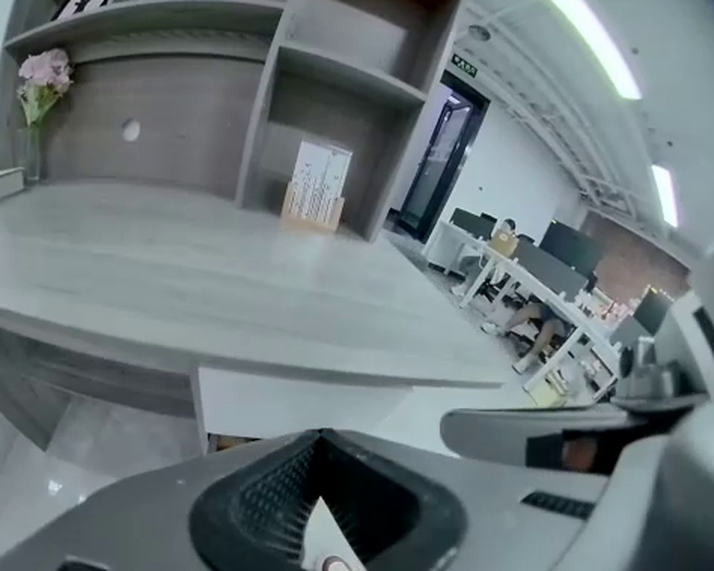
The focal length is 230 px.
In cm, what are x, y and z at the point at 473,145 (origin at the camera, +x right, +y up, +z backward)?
(165.2, 194.8, -290.1)

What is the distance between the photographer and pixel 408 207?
12.101 ft

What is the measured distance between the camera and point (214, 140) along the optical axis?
0.379 m

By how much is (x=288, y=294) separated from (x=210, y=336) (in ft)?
0.255

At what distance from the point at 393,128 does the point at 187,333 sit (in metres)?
0.505

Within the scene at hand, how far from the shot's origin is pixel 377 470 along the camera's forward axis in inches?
2.42

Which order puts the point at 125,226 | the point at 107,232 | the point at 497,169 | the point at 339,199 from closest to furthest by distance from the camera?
the point at 107,232, the point at 125,226, the point at 339,199, the point at 497,169

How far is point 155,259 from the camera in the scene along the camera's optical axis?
0.478 feet

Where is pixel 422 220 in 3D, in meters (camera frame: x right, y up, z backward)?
(0.970, 0.957, -3.382)

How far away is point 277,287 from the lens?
0.599ft

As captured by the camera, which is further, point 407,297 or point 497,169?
point 497,169

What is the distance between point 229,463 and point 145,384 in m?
0.596

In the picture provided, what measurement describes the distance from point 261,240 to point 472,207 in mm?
3748

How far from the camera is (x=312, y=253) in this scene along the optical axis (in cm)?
27.8

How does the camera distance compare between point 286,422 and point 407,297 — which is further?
point 407,297

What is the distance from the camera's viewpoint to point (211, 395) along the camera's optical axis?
0.151 m

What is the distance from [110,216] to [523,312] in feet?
10.955

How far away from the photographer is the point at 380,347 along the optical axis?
167 millimetres

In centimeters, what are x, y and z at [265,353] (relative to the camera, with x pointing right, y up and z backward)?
(-5.1, -3.8, -11.7)

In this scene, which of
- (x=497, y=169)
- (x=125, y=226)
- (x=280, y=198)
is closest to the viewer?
(x=125, y=226)

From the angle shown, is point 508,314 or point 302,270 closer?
point 302,270

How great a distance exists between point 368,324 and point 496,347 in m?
2.548

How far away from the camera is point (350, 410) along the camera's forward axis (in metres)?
0.204
